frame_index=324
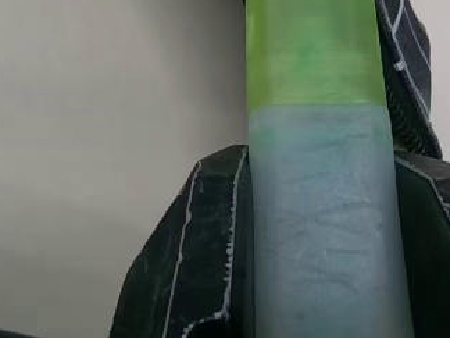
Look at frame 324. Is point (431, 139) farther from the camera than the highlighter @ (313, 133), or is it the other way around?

Point (431, 139).

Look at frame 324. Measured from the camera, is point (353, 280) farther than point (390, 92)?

No.

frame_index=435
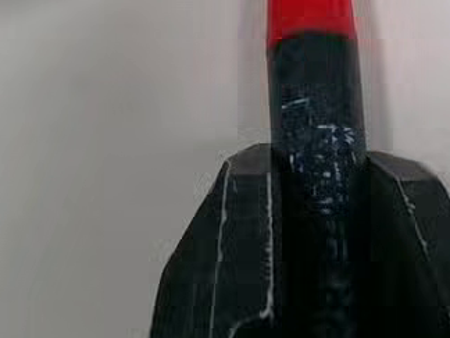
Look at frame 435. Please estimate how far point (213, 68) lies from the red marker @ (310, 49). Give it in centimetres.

2.9cm.

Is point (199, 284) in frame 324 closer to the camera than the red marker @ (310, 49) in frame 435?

Yes.

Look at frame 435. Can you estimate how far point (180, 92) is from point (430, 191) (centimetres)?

6.0cm.

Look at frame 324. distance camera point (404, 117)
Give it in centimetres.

10.8cm.

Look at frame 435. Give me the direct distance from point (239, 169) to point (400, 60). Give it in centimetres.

4.9cm.

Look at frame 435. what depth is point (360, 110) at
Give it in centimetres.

9.1cm.

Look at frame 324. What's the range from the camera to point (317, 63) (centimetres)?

9.0cm.

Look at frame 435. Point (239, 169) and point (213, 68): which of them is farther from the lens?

Point (213, 68).

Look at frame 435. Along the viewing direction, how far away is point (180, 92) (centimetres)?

11.6cm.

